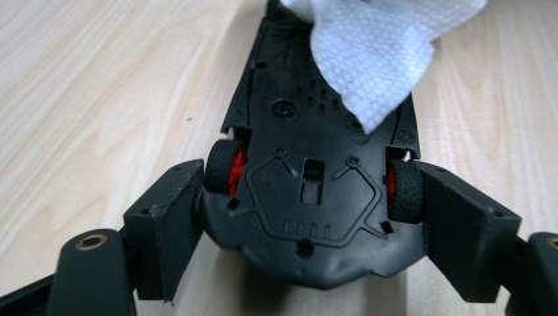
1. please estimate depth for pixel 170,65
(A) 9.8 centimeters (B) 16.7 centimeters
(B)
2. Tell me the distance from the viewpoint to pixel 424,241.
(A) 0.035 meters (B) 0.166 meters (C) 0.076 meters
(C)
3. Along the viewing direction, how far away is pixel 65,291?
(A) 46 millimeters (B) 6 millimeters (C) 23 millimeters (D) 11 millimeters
(A)
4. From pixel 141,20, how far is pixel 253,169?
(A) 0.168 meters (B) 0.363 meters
(A)
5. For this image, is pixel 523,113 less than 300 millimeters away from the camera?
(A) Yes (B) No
(A)
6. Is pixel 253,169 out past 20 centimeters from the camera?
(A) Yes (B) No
(B)
